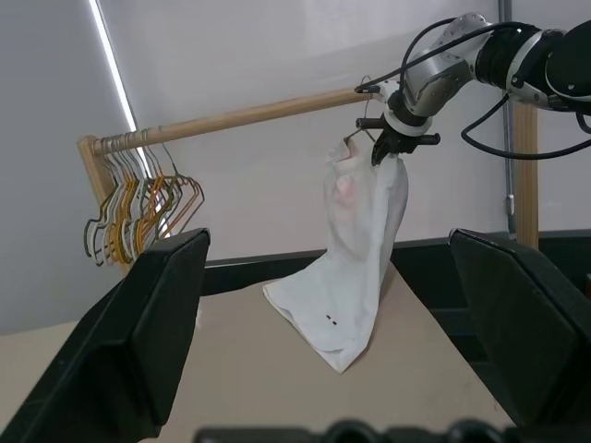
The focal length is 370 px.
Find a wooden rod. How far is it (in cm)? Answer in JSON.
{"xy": [152, 136], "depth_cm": 64.8}
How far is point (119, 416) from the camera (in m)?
0.066
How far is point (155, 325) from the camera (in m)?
0.068
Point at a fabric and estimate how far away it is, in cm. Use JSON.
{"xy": [329, 300], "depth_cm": 59.2}
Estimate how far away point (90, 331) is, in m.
0.063
